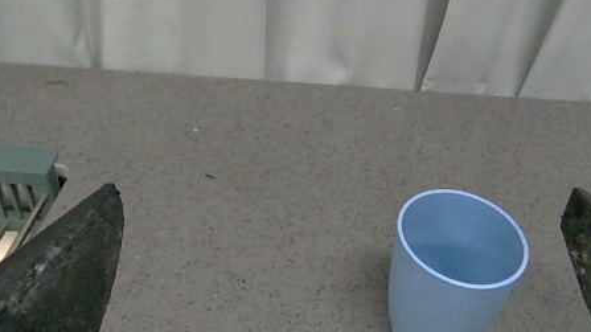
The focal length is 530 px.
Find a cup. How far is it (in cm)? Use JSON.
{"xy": [459, 257], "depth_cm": 37.3}
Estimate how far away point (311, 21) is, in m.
0.62
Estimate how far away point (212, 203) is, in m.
0.48
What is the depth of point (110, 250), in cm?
9.3
